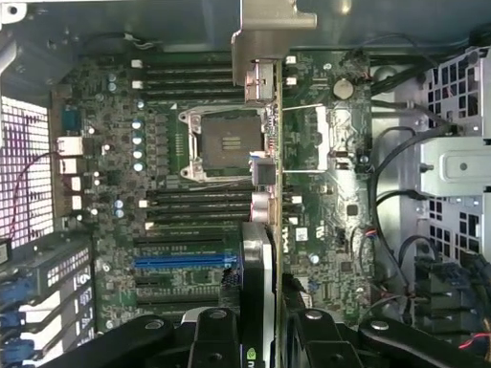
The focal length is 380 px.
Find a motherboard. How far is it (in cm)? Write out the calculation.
Pixel: (170, 167)
Opposite edges: (63, 192), (366, 184)
Size in the image = √((366 − 63)² + (192 − 184)²) = 303 px
Real size ≈ 29.9 cm
Depth = focal length × real size / size in the image = 380 × 29.9 / 303 = 37.5 cm
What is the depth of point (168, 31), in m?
0.317
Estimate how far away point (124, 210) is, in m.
0.376
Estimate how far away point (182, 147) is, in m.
0.376
